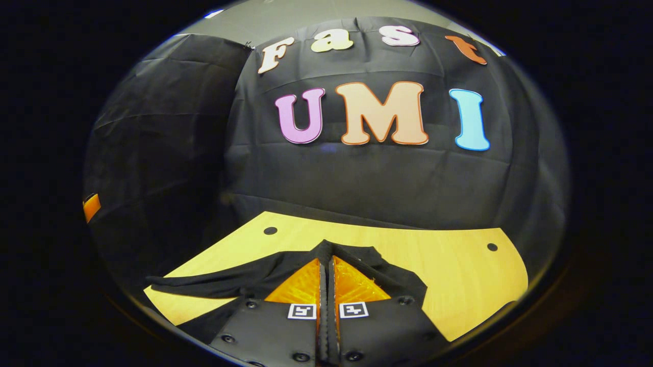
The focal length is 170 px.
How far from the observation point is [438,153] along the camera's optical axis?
519 millimetres

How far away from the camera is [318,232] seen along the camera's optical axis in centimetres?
59.8

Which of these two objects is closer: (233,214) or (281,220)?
(281,220)

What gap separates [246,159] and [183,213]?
58.0cm

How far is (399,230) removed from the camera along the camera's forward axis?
56.7cm

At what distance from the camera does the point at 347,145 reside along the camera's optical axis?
673mm

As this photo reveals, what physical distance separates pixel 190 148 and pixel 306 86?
0.734 m

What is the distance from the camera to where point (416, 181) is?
60.1 cm

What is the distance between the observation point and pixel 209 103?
64.2 centimetres

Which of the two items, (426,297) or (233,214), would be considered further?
(233,214)

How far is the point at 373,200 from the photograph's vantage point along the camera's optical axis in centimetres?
71.0

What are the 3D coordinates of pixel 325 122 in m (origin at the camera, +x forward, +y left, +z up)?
(0.671, -0.012, 0.391)

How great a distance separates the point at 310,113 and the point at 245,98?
509 mm

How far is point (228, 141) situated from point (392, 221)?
1.122 m

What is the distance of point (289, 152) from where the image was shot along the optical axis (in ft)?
2.626

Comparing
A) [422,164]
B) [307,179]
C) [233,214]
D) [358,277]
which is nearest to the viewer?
[358,277]

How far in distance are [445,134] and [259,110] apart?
3.033ft

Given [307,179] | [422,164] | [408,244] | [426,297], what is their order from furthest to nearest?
[307,179]
[422,164]
[408,244]
[426,297]

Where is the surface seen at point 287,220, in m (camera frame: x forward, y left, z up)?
(0.688, 0.147, -0.100)

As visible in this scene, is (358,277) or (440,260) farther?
(440,260)

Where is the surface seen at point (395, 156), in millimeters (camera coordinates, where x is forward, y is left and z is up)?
(607, -287, 195)

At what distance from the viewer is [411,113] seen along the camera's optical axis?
1.668ft

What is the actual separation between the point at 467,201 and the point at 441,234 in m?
0.212
